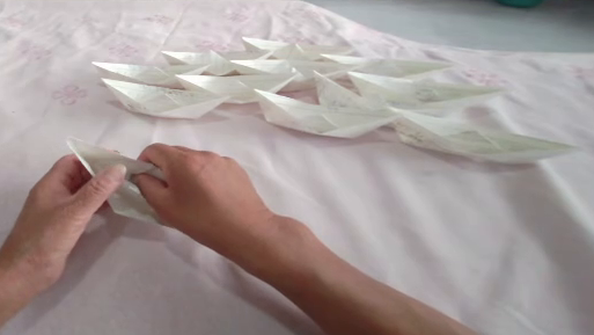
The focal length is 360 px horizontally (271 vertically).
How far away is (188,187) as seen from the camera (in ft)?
0.915

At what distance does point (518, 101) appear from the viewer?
24.75 inches

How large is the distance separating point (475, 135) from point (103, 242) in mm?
394

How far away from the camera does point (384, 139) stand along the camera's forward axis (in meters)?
0.512

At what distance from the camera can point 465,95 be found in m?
0.554

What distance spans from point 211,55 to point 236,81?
83mm

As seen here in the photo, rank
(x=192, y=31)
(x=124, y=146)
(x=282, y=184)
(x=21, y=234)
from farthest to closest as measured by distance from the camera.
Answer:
(x=192, y=31), (x=282, y=184), (x=124, y=146), (x=21, y=234)

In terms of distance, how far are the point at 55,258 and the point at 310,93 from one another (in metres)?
0.416

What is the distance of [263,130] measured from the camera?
468mm

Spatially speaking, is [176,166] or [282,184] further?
[282,184]

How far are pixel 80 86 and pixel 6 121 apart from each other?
0.392 feet

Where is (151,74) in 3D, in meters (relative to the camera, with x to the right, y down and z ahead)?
(-0.164, -0.143, 0.427)

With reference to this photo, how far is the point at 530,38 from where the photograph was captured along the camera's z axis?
2505 millimetres

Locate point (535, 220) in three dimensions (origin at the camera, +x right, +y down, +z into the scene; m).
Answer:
(0.191, 0.048, 0.482)

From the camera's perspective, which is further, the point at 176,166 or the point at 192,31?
the point at 192,31

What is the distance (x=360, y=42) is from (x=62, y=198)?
0.587 meters

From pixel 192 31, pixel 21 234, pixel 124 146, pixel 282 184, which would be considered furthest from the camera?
pixel 192 31

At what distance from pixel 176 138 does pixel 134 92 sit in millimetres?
90

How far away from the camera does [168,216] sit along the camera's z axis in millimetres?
294

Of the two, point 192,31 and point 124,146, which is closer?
point 124,146

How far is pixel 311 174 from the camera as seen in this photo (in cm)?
43.9

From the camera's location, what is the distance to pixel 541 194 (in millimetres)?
513

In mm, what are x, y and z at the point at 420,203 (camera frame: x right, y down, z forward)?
(103, 37, 455)
